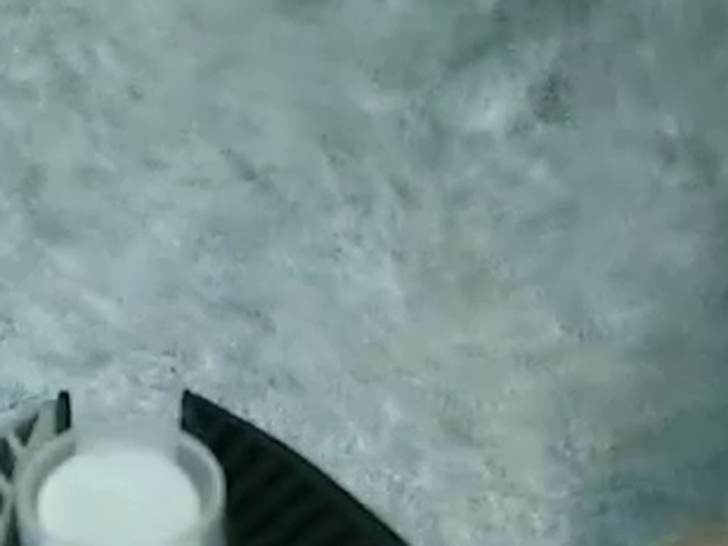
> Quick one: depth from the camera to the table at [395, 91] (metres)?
0.204 m.
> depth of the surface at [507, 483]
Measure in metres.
0.232 m.
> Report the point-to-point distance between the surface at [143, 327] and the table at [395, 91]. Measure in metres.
0.069 m.
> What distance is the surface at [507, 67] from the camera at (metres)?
0.204 m.
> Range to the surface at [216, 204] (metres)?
0.208 m.
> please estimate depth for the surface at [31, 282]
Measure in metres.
0.211 m.
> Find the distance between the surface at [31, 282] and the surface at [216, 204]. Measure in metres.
0.042 m.
